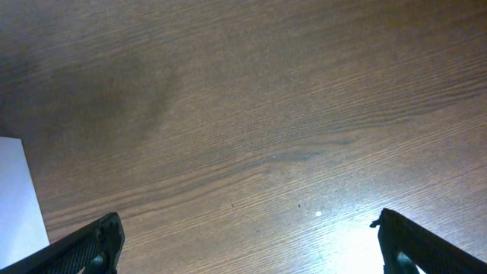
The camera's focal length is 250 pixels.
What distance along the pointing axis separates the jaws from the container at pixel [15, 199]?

10.3 cm

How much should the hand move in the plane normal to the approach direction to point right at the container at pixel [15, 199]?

left: 20.3 cm, down: 7.1 cm

